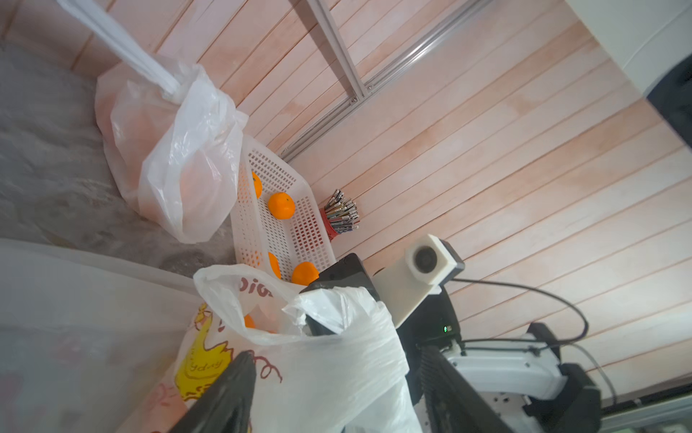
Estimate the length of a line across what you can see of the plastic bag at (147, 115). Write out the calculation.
Real span ≈ 18.8 cm
Opposite edges: (100, 130), (223, 92)
Span in pixels = √((223 − 100)² + (130 − 92)²) = 129 px
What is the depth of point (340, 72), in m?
0.70
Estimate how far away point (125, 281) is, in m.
0.30
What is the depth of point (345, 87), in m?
0.76
